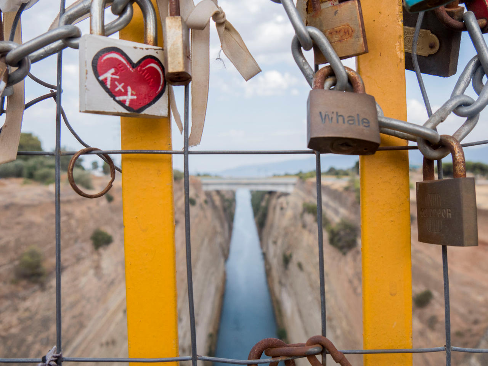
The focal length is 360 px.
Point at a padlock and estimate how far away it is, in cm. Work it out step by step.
Pixel: (447, 203)
Endpoints: (447, 134), (448, 245)
Size in pixels = sqrt((448 - 447)**2 + (245 - 134)**2) = 111 px
True size ~ 7.8 cm
Depth = focal length * true size / size in pixels = 360 * 7.8 / 111 = 25.3 cm
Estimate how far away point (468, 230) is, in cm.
24.0
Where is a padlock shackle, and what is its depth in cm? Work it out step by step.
Pixel: (330, 73)
Endpoints: (313, 76), (363, 82)
Size in pixels = sqrt((363 - 313)**2 + (82 - 76)**2) = 50 px
True size ~ 3.5 cm
Depth = focal length * true size / size in pixels = 360 * 3.5 / 50 = 25.2 cm
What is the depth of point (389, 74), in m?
0.295
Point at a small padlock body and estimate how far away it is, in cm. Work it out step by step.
Pixel: (121, 78)
Endpoints: (79, 56), (167, 100)
Size in pixels = sqrt((167 - 79)**2 + (100 - 56)**2) = 98 px
True size ~ 6.9 cm
Depth = focal length * true size / size in pixels = 360 * 6.9 / 98 = 25.3 cm
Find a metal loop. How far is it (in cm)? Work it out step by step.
Pixel: (41, 43)
Endpoints: (5, 59), (77, 27)
Size in pixels = sqrt((77 - 5)**2 + (59 - 27)**2) = 79 px
True size ~ 5.5 cm
Depth = focal length * true size / size in pixels = 360 * 5.5 / 79 = 25.1 cm
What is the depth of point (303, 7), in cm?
27.9
